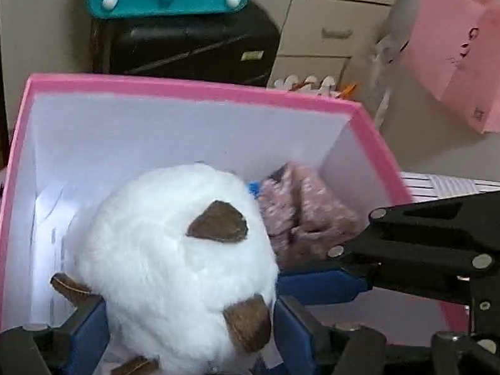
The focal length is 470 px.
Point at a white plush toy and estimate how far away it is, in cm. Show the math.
Location: (178, 257)
Edges: (121, 187), (227, 364)
Apparent span = √((227 - 121)² + (364 - 187)²) = 206 px
Real span ≈ 7.1 cm
Depth = focal length · real span / apparent span = 470 · 7.1 / 206 = 16.2 cm
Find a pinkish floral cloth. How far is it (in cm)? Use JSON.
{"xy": [308, 220], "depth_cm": 27.9}
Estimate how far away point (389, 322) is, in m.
0.245
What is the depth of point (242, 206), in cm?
16.2
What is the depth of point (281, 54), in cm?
120.6
